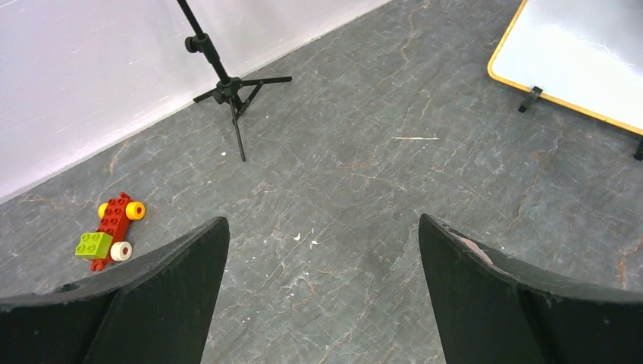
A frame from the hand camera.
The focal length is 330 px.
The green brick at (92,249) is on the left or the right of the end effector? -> left
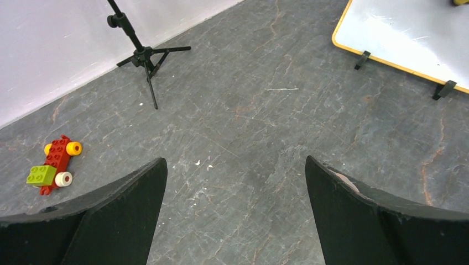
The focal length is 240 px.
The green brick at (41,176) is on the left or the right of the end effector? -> left
